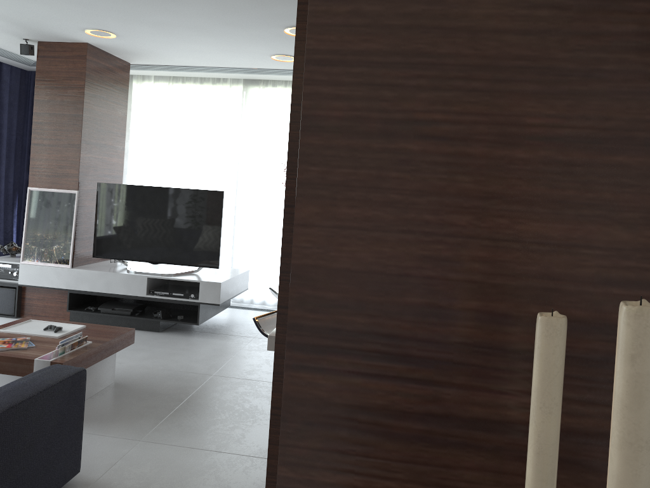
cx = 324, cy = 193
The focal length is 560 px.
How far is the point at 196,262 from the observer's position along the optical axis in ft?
16.7

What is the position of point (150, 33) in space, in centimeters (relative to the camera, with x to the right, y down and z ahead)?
(-144, -132, 463)

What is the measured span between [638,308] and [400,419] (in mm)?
324

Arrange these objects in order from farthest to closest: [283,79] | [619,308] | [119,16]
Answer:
1. [283,79]
2. [119,16]
3. [619,308]

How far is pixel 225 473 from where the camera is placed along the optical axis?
263cm

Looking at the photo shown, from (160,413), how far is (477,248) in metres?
3.22

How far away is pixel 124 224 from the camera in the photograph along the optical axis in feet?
17.0

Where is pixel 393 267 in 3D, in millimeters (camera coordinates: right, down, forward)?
(59, 64, 483)

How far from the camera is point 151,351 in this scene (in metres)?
4.41

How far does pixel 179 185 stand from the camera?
650 cm

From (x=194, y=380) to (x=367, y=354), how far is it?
366 centimetres

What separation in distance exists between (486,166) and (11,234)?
731cm

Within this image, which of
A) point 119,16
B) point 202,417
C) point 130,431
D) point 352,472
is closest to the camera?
point 352,472

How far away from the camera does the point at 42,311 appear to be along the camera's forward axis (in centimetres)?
514

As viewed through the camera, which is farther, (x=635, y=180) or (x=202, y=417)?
(x=202, y=417)

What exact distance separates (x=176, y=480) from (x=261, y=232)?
13.0ft

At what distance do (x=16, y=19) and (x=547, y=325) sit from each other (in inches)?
202

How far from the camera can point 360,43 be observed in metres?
0.49

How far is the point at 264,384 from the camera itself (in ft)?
12.6

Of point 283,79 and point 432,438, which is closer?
point 432,438

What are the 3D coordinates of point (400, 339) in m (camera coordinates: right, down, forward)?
(0.07, 0.13, 0.48)

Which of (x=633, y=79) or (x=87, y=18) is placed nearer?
(x=633, y=79)

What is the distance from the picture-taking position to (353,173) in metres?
0.49
